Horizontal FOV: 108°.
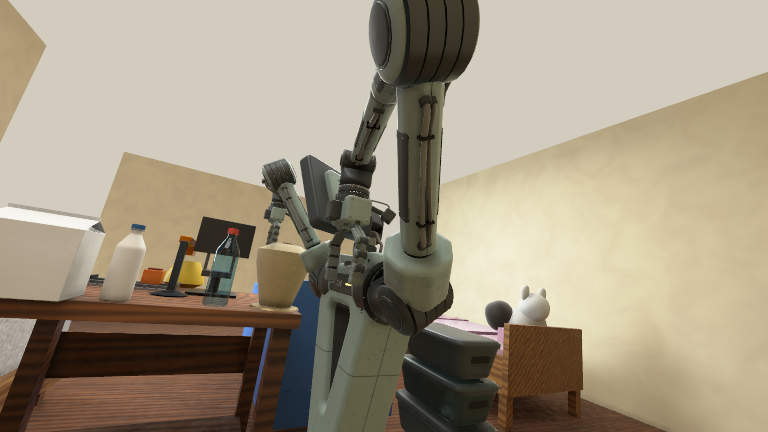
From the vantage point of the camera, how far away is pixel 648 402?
2.486 metres

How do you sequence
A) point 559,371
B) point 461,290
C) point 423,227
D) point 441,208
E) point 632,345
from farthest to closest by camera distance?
point 441,208, point 461,290, point 632,345, point 559,371, point 423,227

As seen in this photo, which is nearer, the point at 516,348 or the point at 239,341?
the point at 239,341

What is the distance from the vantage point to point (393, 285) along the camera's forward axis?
0.384 meters

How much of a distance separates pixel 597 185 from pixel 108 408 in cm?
459.8

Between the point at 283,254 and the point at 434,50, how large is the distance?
3.016 feet

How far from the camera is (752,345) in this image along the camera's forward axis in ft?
6.828

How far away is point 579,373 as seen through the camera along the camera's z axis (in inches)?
96.55

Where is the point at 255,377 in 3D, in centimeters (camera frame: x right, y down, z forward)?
(-61.7, 77.5, 134.5)

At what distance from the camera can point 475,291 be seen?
443.3cm

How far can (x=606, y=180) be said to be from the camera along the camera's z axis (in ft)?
10.402

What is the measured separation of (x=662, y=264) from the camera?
2.608m

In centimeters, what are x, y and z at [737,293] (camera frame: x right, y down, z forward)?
(277.0, 60.7, 219.5)

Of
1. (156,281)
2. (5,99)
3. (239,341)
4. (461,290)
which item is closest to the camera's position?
(156,281)

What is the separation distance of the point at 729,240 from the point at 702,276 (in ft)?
1.138

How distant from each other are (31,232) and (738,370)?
3966 millimetres

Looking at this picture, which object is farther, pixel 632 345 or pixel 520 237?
pixel 520 237

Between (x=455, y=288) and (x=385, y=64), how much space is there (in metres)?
4.932

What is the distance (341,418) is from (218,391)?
2.057 m

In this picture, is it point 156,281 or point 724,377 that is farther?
point 724,377

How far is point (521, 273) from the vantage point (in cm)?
381.9

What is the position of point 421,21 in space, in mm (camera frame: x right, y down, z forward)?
(29, -151, 218)

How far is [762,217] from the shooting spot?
2.172m
